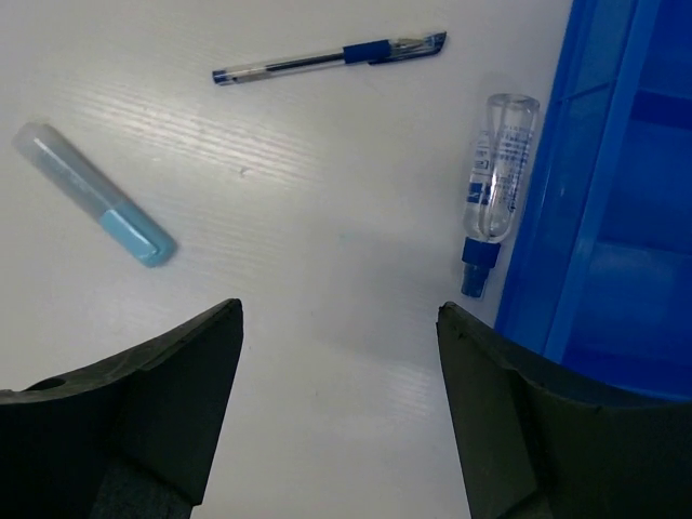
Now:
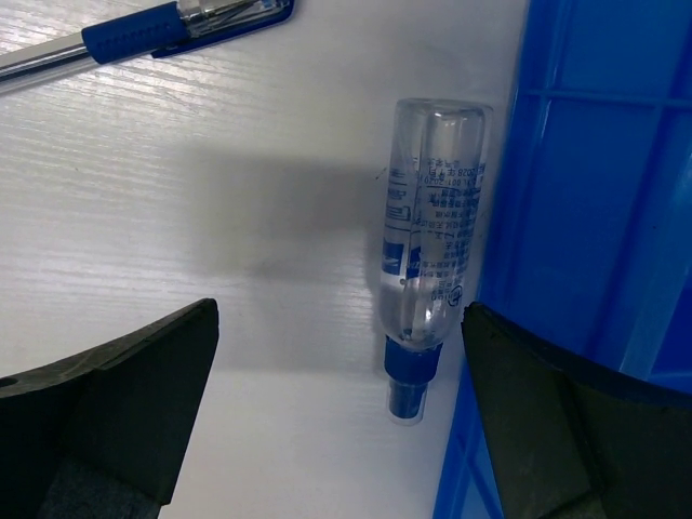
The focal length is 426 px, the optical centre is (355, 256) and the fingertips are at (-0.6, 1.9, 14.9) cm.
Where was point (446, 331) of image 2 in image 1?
[504, 235]
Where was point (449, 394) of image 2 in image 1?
[497, 295]
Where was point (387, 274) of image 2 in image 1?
[471, 203]
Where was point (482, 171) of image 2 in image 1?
[531, 135]
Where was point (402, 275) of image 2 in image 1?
[480, 202]
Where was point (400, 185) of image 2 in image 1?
[483, 147]
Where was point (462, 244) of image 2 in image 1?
[518, 172]
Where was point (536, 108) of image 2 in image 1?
[560, 109]
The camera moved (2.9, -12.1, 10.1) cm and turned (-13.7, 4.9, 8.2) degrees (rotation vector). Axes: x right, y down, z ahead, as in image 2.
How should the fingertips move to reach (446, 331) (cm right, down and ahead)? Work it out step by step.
In image 1: (504, 235)
Lens distortion: small
Without the rotation = (504, 235) rotated by (13.7, -4.9, -8.2) degrees = (458, 113)
Parallax in y = 113 − 331 = -218 px
Pixels from centre = 113 − 256 = -143 px
Depth = (focal length × move down − pixels from centre × move ahead) ÷ parallax = (426 × (-12.1) − (-143) × 10.1) ÷ (-218) = (-5154.6 − (-1444.3)) ÷ (-218) = -3710.3 ÷ (-218) = 17.0 cm
Right of the camera = (x − centre x) × depth ÷ focal length = (446 − 355) × 17.0 ÷ 426 = 3.6 cm
Down from the camera = (y − centre y) × depth ÷ focal length = (331 − 256) × 17.0 ÷ 426 = 3.0 cm
Offset = (right, down, depth) − fingertips = (3.6, 3.0, 17.0) − (-0.6, 1.9, 14.9) = (4.2, 1.1, 2.1) cm
Would the fingertips close on that exact spot? no
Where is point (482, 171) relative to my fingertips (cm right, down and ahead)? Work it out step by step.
In image 1: (531, 135)
Lens distortion: small
Without the rotation = (531, 135) rotated by (13.7, -4.9, -8.2) degrees = (479, -4)
Parallax in y = -4 − 171 = -175 px
Pixels from centre = -4 − 256 = -260 px
Depth = (focal length × move down − pixels from centre × move ahead) ÷ parallax = (426 × (-12.1) − (-260) × 10.1) ÷ (-175) = (-5154.6 − (-2626)) ÷ (-175) = -2528.6 ÷ (-175) = 14.4 cm
Right of the camera = (x − centre x) × depth ÷ focal length = (482 − 355) × 14.4 ÷ 426 = 4.3 cm
Down from the camera = (y − centre y) × depth ÷ focal length = (171 − 256) × 14.4 ÷ 426 = -2.9 cm
Offset = (right, down, depth) − fingertips = (4.3, -2.9, 14.4) − (-0.6, 1.9, 14.9) = (4.9, -4.8, -0.5) cm
Would the fingertips close on that exact spot? no
